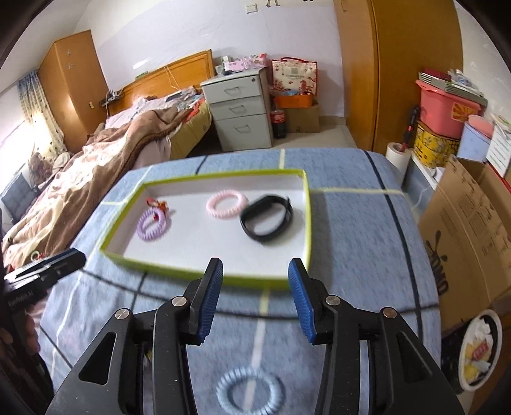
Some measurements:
### Determine whether the black wristband is narrower than 3 in.
yes

### how far away is the black wristband from the camera in this shot
(Unit: inches)
9.4 in

